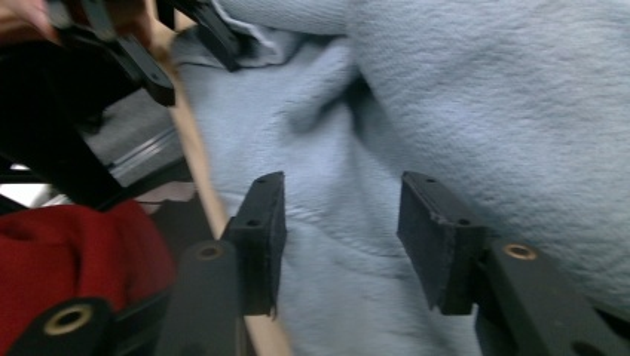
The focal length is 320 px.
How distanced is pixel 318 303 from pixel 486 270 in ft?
0.217

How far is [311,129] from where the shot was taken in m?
0.184

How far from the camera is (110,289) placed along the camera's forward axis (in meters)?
0.219

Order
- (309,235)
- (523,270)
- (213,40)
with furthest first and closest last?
(213,40) → (309,235) → (523,270)

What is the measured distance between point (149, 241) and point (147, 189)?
0.110 metres

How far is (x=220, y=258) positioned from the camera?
6.5 centimetres

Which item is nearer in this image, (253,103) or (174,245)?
(253,103)

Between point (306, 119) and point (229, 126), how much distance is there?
2.07 inches

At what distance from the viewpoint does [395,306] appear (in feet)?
0.365

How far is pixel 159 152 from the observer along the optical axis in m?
1.240

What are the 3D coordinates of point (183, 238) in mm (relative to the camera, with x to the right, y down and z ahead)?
(-113, 52, 278)

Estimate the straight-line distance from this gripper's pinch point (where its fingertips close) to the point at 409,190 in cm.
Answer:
2.8

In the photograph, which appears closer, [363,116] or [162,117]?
[363,116]

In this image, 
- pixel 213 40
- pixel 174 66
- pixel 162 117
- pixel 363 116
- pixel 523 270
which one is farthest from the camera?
pixel 162 117

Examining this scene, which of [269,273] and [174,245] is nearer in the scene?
[269,273]

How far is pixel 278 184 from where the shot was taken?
9.3 centimetres

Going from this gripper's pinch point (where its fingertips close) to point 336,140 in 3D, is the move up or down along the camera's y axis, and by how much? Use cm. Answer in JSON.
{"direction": "up", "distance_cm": 2.7}

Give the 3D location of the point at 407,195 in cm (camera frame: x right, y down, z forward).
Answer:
(2.6, 0.5, 9.1)

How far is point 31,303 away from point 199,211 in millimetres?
129

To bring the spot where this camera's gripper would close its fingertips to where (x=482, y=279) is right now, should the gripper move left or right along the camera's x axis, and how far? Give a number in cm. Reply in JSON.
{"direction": "right", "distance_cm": 2.7}

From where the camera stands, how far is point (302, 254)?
5.37 inches

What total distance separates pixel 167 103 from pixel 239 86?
48mm

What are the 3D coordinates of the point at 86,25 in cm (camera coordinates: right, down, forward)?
(-12.9, -8.6, 18.2)

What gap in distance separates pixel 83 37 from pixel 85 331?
0.190 m

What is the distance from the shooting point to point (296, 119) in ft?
0.595

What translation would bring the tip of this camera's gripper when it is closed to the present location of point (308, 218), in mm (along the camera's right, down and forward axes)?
(-12, 12, 33)

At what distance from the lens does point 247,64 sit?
21.8cm
